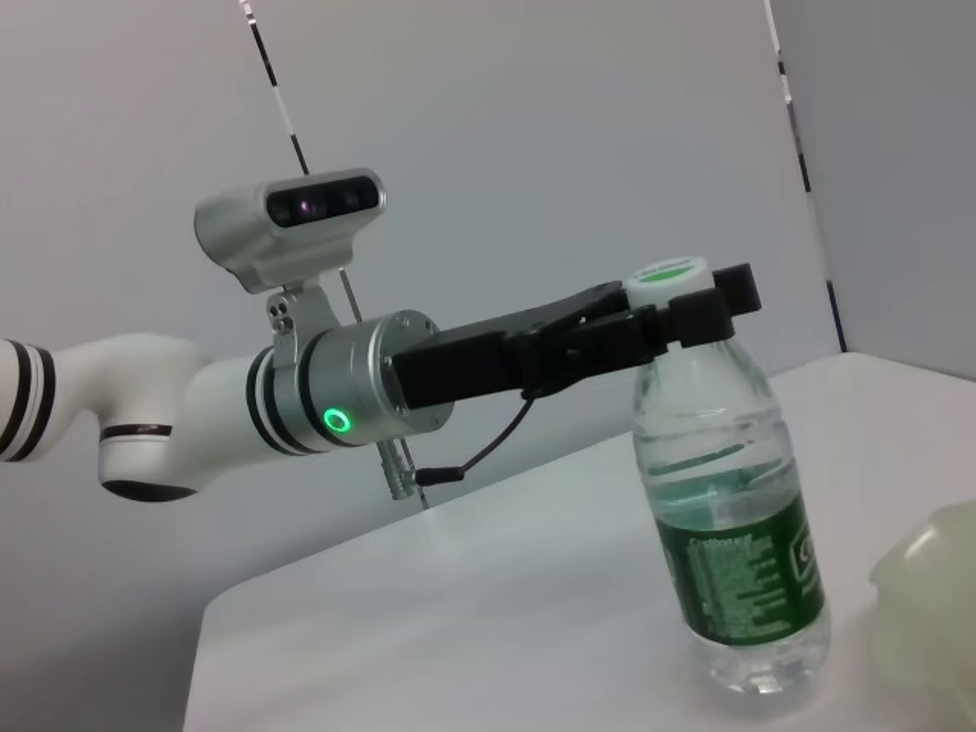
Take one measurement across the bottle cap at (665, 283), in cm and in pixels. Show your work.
Actual size ≈ 3.4 cm
Edges: (629, 298), (708, 266)
Apparent size = sqrt((708 - 629)^2 + (298 - 266)^2) = 85 px
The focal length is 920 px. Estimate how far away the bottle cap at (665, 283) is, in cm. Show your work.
Depth = focal length * actual size / apparent size = 920 * 3.4 / 85 = 36.8 cm
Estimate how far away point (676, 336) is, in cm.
36.9
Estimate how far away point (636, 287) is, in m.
0.384
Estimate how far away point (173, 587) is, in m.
0.746
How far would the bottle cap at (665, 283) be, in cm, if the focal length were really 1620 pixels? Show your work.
Depth = focal length * actual size / apparent size = 1620 * 3.4 / 85 = 64.8 cm
